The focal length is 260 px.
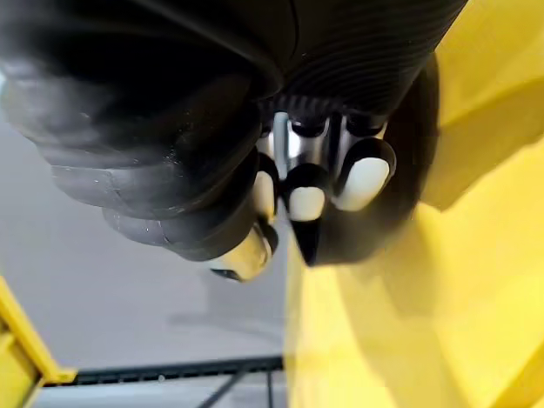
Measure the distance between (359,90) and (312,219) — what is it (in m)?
0.071

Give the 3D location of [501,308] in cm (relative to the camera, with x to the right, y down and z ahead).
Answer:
(7.8, 3.6, 8.9)

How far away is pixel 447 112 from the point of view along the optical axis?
0.109 meters

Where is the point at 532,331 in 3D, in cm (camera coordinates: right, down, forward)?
(8.2, 4.0, 8.1)

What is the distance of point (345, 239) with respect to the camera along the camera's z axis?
160mm

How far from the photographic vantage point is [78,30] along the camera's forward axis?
38mm

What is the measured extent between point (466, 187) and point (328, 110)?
2.37 inches

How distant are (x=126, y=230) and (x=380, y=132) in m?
0.099

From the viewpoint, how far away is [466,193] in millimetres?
101

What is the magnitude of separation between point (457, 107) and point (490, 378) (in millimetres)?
102

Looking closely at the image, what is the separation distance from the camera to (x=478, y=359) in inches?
3.82

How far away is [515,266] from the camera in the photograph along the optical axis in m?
0.084

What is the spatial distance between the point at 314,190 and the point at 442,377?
10.0cm

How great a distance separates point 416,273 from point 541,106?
8.2cm

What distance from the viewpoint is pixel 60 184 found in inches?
2.34

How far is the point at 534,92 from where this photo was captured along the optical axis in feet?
0.250

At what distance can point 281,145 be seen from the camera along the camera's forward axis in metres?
0.121

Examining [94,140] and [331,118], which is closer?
[94,140]

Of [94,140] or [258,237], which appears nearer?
[94,140]

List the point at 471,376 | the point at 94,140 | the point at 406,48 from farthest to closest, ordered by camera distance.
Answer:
1. the point at 471,376
2. the point at 406,48
3. the point at 94,140

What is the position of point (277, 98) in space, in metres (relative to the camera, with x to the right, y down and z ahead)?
(0.001, -0.033, 0.084)

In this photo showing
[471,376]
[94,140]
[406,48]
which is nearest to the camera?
[94,140]

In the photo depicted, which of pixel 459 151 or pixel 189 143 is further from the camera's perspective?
pixel 459 151
